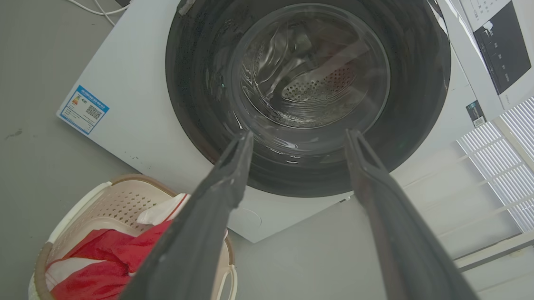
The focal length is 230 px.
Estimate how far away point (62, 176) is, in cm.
45.6
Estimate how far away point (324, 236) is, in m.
1.087
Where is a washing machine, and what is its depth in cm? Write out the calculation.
Location: (290, 49)
Endpoints: (64, 100), (521, 100)
Apparent size = 521 − 64 = 457 px
True size ≈ 96.7 cm
Distance from the camera = focal length × true size / apparent size = 230 × 96.7 / 457 = 48.7 cm
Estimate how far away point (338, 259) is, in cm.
106.4
